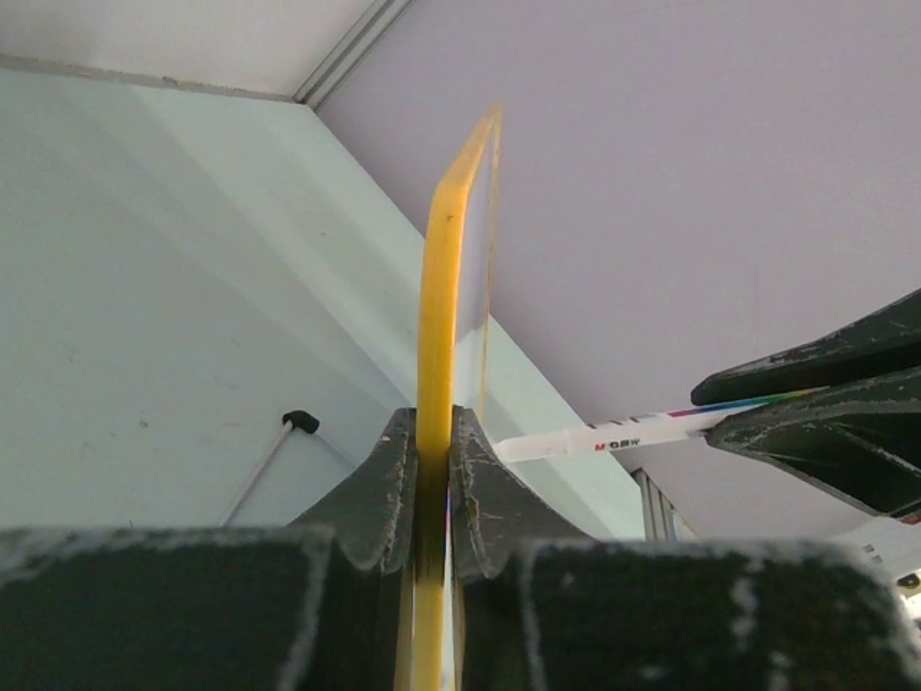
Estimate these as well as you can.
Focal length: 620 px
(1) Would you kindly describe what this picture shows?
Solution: A gripper in the foreground holds a thin yellow-edged panel upright over a pale surface, while dark jaws on the right hold a white object with printed markings.
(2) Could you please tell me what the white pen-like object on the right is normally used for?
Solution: It is normally used for writing or drawing.
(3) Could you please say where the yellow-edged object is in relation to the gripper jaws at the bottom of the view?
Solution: Between the jaws
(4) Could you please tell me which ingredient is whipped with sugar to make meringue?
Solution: Egg whites
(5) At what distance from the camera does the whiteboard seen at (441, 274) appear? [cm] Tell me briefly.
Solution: Relative to the camera, the whiteboard seen at (441, 274) sits at a depth of 11.1 centimeters.
